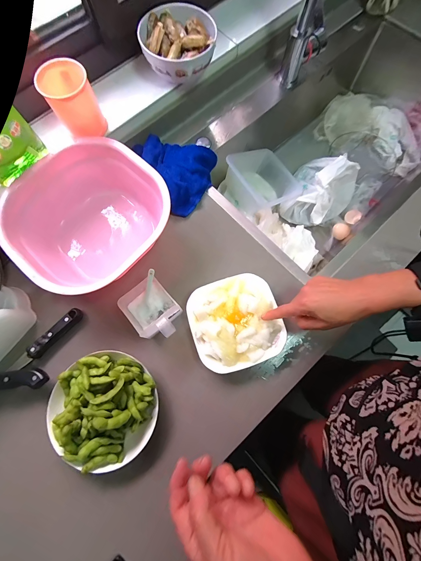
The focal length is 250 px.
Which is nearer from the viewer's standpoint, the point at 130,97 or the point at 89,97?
the point at 89,97

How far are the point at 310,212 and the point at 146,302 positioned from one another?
50.1 cm

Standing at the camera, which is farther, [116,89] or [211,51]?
[116,89]

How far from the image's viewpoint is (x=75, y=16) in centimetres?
46.1

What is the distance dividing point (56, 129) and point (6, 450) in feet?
2.015

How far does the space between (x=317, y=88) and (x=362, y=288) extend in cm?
79.7

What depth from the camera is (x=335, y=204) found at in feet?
2.327

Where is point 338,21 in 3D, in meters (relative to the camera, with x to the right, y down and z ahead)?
(0.397, -0.800, 0.763)

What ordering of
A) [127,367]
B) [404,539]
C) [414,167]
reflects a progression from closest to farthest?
[404,539]
[127,367]
[414,167]

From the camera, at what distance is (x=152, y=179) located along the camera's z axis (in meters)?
0.441

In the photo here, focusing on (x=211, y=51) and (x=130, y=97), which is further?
(x=130, y=97)

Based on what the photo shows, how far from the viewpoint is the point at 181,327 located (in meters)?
0.469

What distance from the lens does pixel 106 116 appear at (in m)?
0.537

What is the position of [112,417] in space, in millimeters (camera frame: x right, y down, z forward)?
(-145, 203, 365)

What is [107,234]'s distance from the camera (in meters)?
0.517

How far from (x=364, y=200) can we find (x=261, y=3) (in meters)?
0.570

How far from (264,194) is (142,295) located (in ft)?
1.515

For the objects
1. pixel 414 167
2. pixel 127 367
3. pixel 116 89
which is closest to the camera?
pixel 127 367

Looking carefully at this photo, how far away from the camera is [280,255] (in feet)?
1.636

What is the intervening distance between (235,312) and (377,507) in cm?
28.4

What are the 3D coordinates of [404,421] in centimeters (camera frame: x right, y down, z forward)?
(19.3, 14.0, 24.4)

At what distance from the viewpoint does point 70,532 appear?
1.586 feet

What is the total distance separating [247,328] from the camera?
1.420 feet
